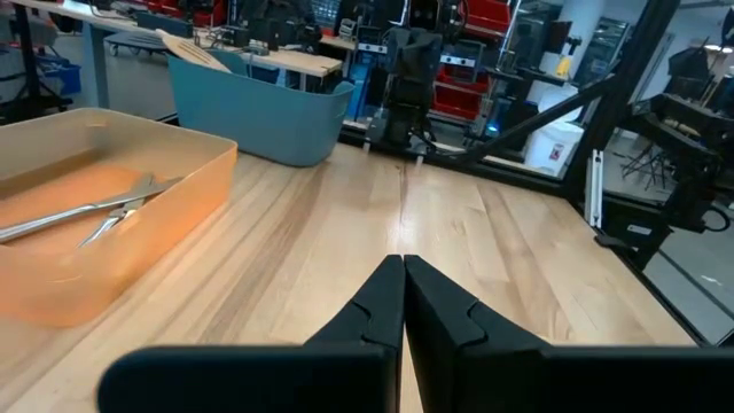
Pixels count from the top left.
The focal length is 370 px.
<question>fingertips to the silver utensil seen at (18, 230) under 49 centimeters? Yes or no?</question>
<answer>yes</answer>
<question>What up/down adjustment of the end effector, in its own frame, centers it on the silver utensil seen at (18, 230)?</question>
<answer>down: 6.6 centimeters</answer>
